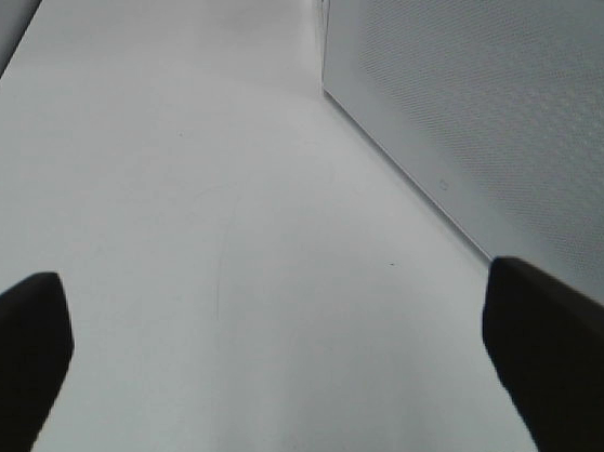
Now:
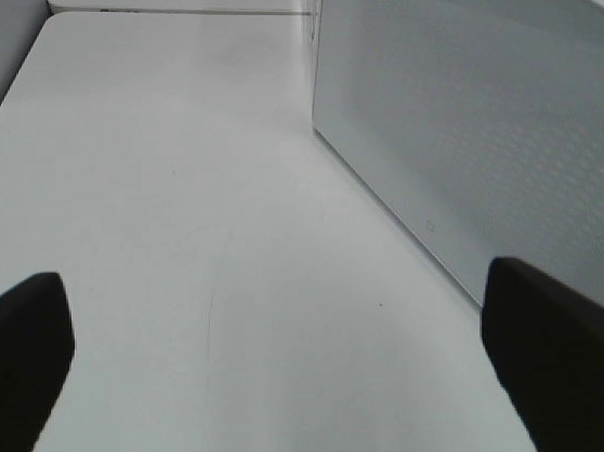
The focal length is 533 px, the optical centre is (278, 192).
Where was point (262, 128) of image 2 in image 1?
[270, 90]
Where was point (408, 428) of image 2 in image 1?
[420, 386]
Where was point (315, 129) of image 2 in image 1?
[325, 91]
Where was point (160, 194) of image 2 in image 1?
[167, 156]
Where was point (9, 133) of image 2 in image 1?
[13, 97]
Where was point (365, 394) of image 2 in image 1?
[375, 352]
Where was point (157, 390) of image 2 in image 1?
[165, 348]
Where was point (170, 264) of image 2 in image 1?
[177, 225]
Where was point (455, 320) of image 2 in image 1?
[468, 280]
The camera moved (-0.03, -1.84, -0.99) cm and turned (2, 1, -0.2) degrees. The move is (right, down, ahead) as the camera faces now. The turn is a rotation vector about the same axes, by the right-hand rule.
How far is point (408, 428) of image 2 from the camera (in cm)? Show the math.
Same point in image 1: (420, 386)
Lens distortion: small
Corrected for the turn = (420, 386) rotated by (-2, -1, 0.2) degrees = (411, 407)
Parallax in y = 407 - 428 = -21 px
Pixels from centre = 407 - 192 = 215 px
Depth = (focal length * move down - pixels from centre * move ahead) / parallax = (533 * (-1.84) - 215 * (-0.99)) / (-21) = (-980.72 - (-212.85)) / (-21) = -767.87 / (-21) = 36.6 cm
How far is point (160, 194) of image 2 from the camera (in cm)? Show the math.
Same point in image 1: (167, 156)
Lens distortion: small
Corrected for the turn = (167, 156) rotated by (-2, -1, 0.2) degrees = (158, 174)
Parallax in y = 174 - 194 = -20 px
Pixels from centre = 174 - 192 = -18 px
Depth = (focal length * move down - pixels from centre * move ahead) / parallax = (533 * (-1.84) - (-18) * (-0.99)) / (-20) = (-980.72 - 17.82) / (-20) = -998.54 / (-20) = 49.9 cm
